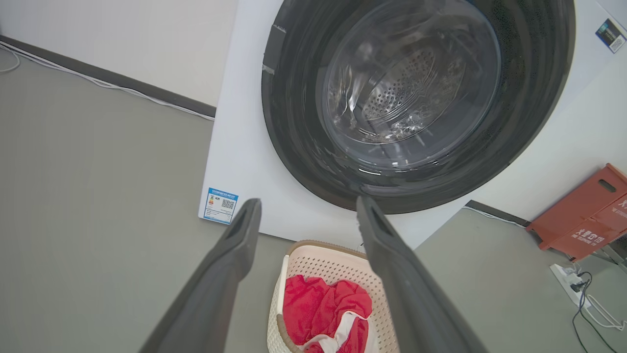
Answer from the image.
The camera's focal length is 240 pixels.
Question: The basket @ (333, 265) is less than 400 millimeters from camera, true?
Answer: No.

Question: Point (262, 328) is less than 600 millimeters from camera, true?
Answer: Yes.

Question: The power strip @ (568, 276) is less than 900 millimeters from camera, true?
Answer: No.

